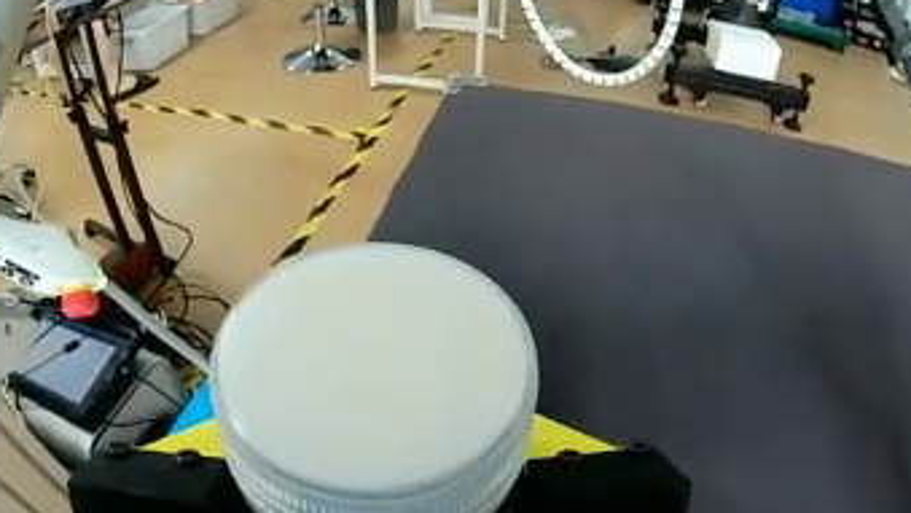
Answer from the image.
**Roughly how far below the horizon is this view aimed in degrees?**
43 degrees

